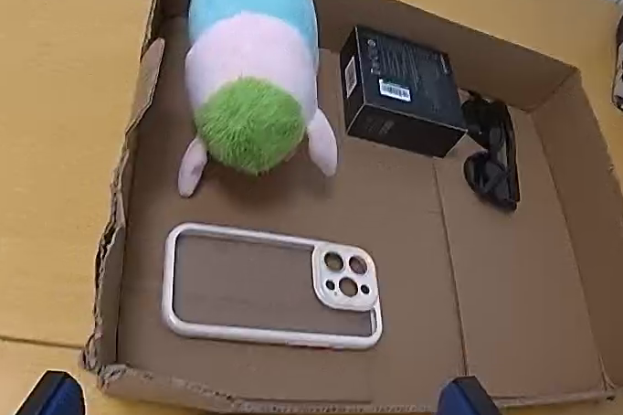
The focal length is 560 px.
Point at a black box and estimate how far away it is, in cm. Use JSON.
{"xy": [400, 94], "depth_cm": 44.9}
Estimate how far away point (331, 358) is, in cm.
36.8
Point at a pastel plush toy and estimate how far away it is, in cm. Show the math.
Location: (253, 15)
Endpoints: (186, 78), (317, 60)
Apparent span = sqrt((317 - 186)**2 + (78 - 60)**2) = 132 px
True span ~ 8.6 cm
Depth = focal length * true span / apparent span = 560 * 8.6 / 132 = 36.5 cm
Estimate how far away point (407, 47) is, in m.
0.488
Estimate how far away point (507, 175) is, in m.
0.490
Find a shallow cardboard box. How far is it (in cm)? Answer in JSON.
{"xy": [537, 301], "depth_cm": 45.3}
